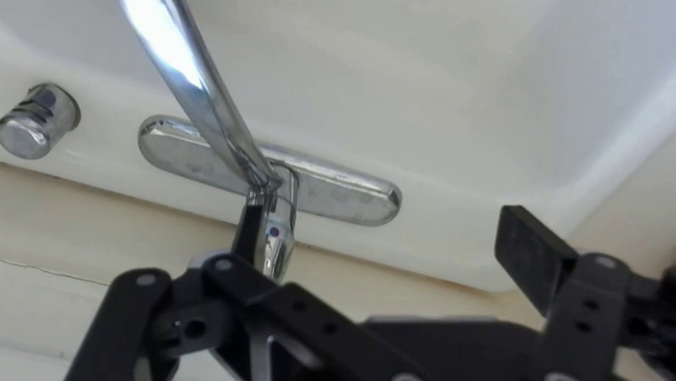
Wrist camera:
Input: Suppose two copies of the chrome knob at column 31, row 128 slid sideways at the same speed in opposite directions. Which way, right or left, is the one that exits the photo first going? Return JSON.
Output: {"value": "left"}
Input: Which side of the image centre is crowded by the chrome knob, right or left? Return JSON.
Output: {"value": "left"}
